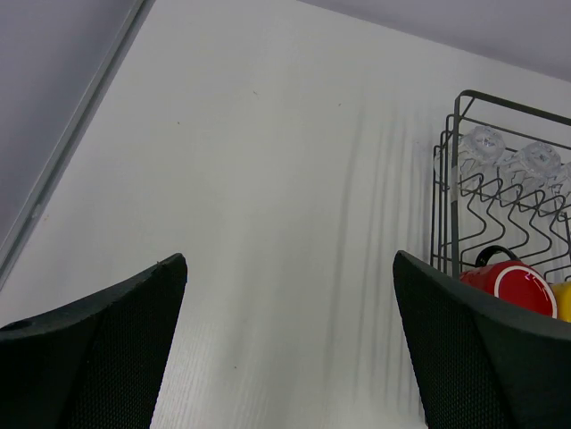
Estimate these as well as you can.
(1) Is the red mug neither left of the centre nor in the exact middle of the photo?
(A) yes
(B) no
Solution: (A)
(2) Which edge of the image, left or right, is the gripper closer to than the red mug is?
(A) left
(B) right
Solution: (A)
